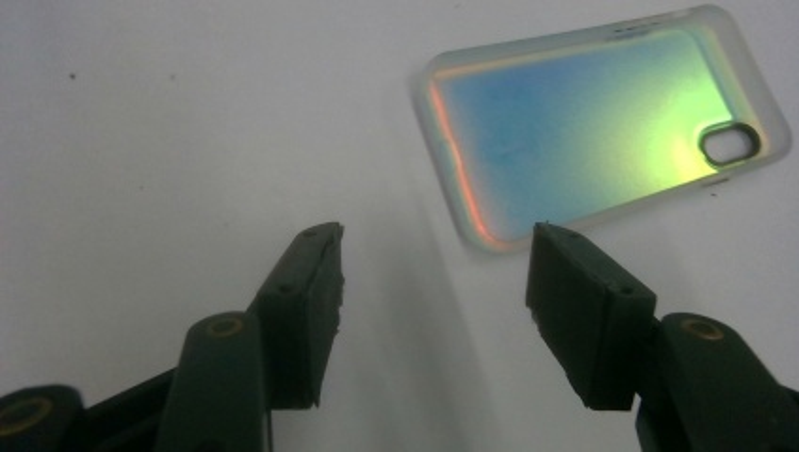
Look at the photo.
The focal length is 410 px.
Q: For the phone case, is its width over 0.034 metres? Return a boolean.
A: true
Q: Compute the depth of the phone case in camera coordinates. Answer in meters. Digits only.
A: 0.162
